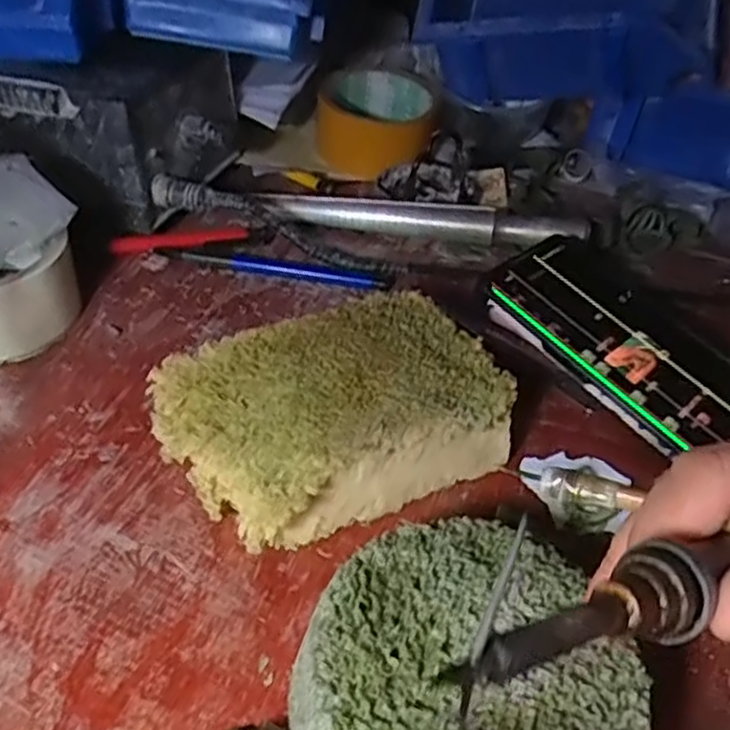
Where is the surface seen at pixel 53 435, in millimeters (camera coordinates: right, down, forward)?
(-138, 31, 327)

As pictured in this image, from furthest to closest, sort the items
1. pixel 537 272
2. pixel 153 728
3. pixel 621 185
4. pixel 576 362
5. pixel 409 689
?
pixel 621 185
pixel 537 272
pixel 576 362
pixel 153 728
pixel 409 689

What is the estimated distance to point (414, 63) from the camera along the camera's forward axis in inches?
21.70

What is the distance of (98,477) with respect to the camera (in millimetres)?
312

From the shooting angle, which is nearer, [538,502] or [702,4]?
[538,502]

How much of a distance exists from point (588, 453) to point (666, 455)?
0.034 metres

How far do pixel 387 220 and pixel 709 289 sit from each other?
20.4cm

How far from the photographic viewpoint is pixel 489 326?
405 mm

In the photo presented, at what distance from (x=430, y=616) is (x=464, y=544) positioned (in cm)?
3.1

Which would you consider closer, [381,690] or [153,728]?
[381,690]

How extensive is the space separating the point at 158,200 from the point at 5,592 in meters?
0.237

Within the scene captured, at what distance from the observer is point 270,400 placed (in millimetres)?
297

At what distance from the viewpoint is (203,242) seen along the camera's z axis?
436 mm

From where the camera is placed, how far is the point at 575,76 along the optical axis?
19.22 inches

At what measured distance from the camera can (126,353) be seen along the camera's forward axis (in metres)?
0.369

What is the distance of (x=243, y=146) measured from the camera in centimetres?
49.8

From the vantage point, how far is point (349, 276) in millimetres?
424

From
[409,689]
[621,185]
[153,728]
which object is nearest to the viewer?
[409,689]

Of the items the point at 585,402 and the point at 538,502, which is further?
the point at 585,402

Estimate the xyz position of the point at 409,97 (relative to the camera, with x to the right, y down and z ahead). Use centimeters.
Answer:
(3.3, -19.7, 54.4)

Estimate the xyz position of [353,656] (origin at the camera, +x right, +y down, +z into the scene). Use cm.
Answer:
(-0.4, 8.6, 21.7)

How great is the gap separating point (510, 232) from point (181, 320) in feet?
0.675

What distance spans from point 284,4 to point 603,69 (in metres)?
0.214
